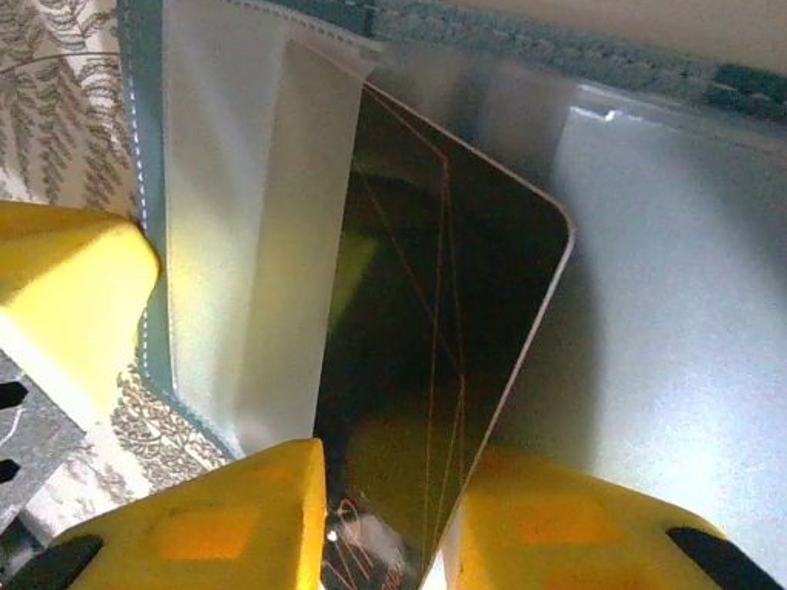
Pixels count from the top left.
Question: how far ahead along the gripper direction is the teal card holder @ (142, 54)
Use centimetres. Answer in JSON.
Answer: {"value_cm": 5.2}

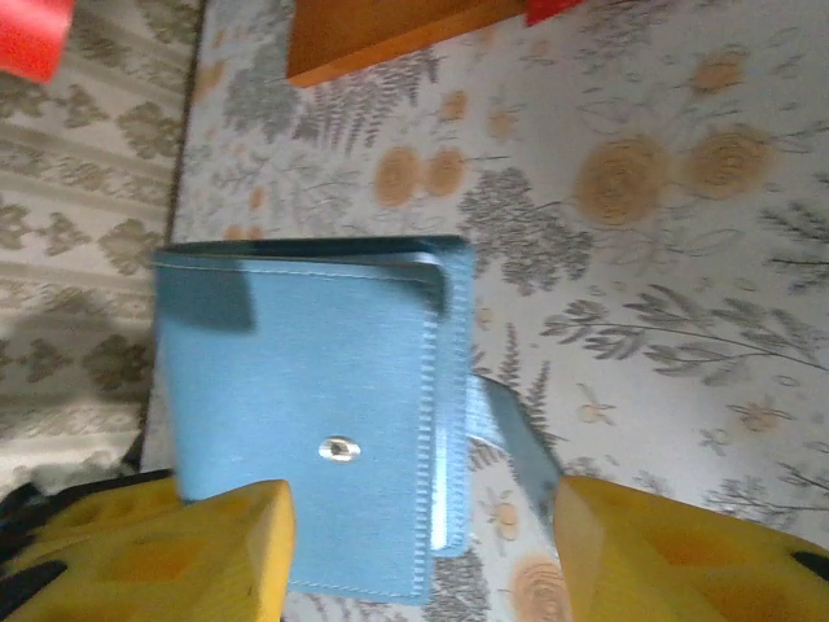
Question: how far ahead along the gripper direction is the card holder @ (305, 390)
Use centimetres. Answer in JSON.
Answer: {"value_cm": 3.5}

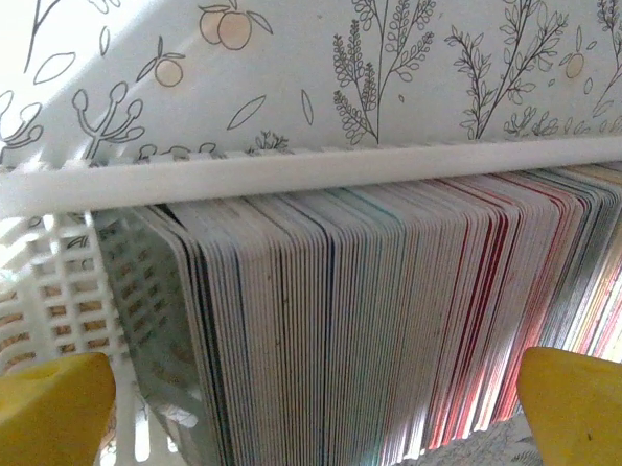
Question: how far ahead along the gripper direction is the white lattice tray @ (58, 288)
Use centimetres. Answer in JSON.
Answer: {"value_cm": 2.1}

